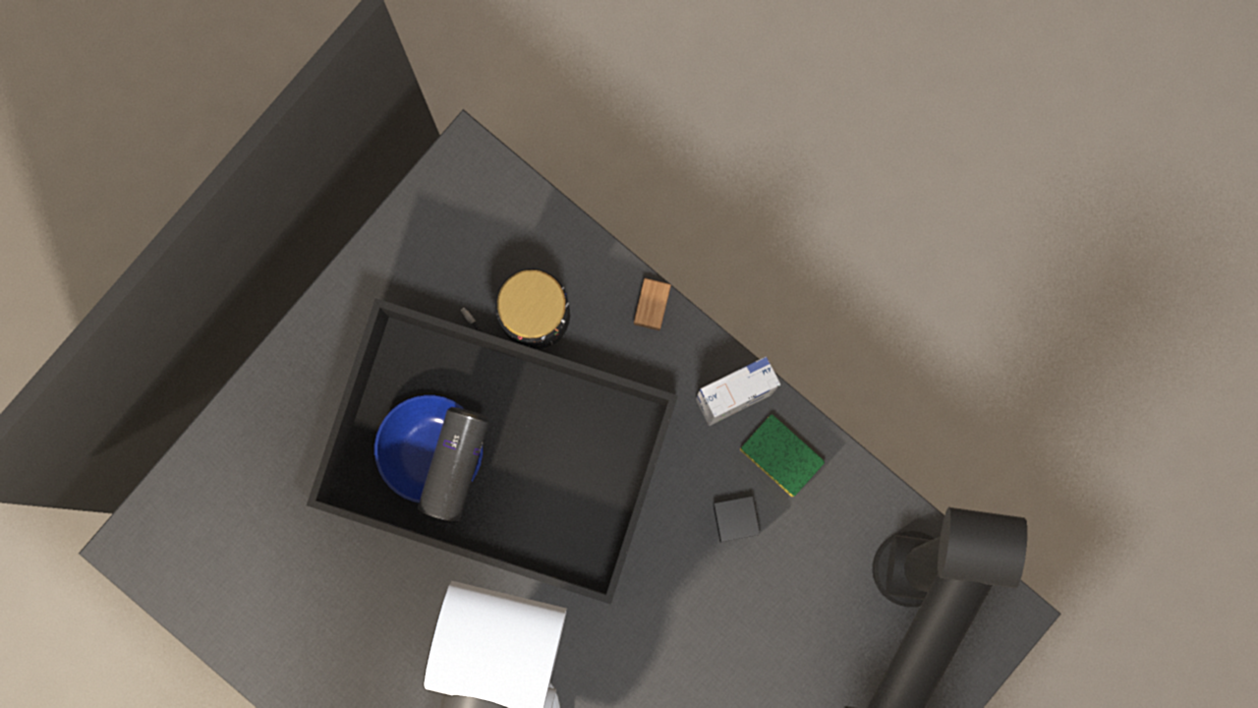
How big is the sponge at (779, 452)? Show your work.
True size ≈ 8.7 cm
Edge pixels: (756, 432), (808, 479)
Size in the image = √((808 - 756)² + (479 - 432)²) = 70 px
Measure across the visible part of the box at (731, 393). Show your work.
True size ≈ 9.5 cm
Edge pixels: (701, 409), (774, 372)
Size in the image = √((774 - 701)² + (409 - 372)²) = 82 px
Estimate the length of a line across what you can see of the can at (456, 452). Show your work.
True size ≈ 13.5 cm
Edge pixels: (437, 519), (469, 411)
Size in the image = √((469 - 437)² + (519 - 411)²) = 113 px
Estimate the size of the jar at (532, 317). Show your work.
True size ≈ 9.4 cm
Edge pixels: (532, 269), (532, 348)
Size in the image = 348 - 269 = 79 px
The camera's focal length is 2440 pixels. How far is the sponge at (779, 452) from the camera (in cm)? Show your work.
Depth = focal length · true size / size in the image = 2440 · 8.7 / 70 = 303.3 cm
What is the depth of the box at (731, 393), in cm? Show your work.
Depth = focal length · true size / size in the image = 2440 · 9.5 / 82 = 282.7 cm
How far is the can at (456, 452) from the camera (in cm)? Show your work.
Depth = focal length · true size / size in the image = 2440 · 13.5 / 113 = 291.5 cm
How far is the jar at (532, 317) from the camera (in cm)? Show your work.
Depth = focal length · true size / size in the image = 2440 · 9.4 / 79 = 290.3 cm
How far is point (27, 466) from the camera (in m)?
2.960
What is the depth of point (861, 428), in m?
3.928
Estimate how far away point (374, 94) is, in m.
3.114
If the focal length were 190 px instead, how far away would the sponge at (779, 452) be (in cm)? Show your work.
Depth = focal length · true size / size in the image = 190 · 8.7 / 70 = 23.6 cm
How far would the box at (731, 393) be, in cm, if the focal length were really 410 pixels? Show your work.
Depth = focal length · true size / size in the image = 410 · 9.5 / 82 = 47.5 cm
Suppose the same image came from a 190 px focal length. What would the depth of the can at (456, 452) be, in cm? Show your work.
Depth = focal length · true size / size in the image = 190 · 13.5 / 113 = 22.7 cm
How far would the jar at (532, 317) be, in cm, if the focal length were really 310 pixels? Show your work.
Depth = focal length · true size / size in the image = 310 · 9.4 / 79 = 36.9 cm
